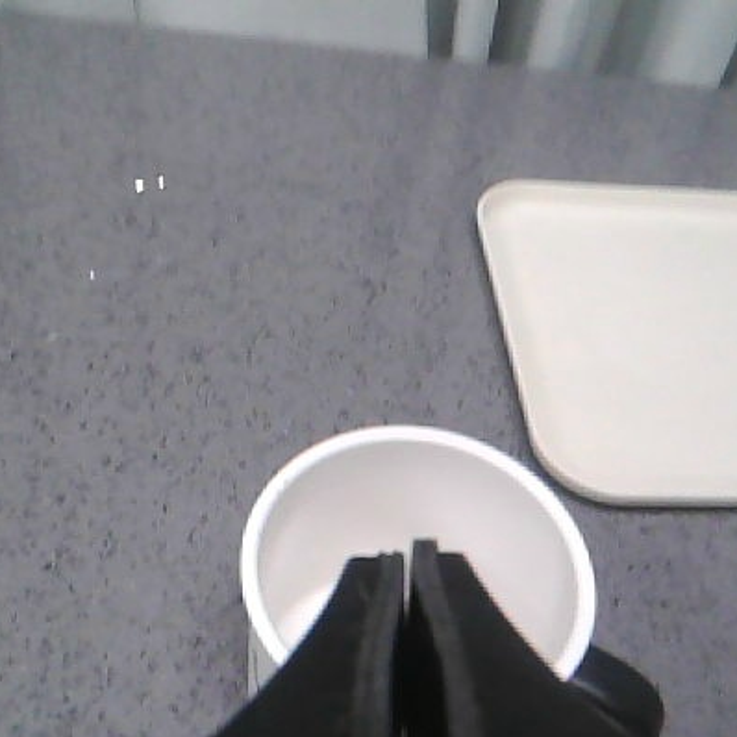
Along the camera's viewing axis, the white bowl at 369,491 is 0.281 m out.
